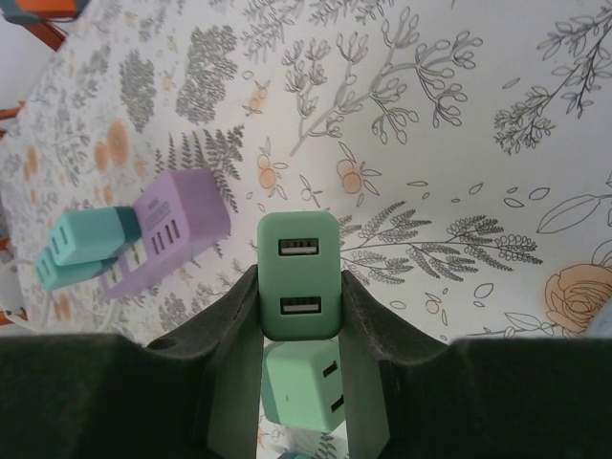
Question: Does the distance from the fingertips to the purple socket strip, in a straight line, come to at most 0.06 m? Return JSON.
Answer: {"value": false}

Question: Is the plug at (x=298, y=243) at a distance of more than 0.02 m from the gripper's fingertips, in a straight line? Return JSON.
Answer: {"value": true}

